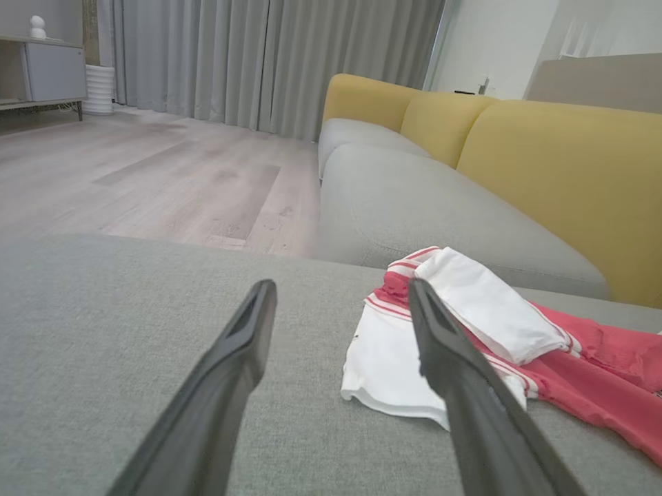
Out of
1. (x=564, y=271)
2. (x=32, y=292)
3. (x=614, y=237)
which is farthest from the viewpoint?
(x=614, y=237)

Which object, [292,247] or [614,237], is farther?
[292,247]

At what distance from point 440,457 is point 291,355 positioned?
0.389 ft

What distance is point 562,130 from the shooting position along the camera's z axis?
960mm

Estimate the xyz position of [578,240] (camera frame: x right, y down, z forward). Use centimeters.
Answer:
(61.2, -1.9, 80.6)

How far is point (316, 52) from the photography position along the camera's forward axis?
3.225 m

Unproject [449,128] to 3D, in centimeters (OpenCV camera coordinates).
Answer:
(60.2, -60.6, 171.0)

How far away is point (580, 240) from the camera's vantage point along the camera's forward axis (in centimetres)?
79.9

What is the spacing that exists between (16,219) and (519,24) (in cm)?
243.5

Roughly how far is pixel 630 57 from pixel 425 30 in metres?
2.505

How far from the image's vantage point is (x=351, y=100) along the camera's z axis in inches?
103.79

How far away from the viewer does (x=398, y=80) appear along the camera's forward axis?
3.347 metres

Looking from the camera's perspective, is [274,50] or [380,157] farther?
[274,50]

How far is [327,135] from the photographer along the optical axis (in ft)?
6.915

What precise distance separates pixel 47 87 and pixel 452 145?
2.364 meters

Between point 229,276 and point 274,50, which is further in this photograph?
point 274,50

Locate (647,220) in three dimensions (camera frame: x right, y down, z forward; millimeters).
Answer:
(645, -57, 651)

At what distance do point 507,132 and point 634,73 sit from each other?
43.0cm

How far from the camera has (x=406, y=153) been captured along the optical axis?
1.456 metres

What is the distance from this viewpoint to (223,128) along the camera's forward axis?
3.202 meters

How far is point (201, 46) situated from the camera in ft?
10.388

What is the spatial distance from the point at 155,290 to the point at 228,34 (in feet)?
11.682

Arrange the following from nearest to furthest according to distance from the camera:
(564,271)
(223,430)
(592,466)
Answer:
(223,430)
(592,466)
(564,271)
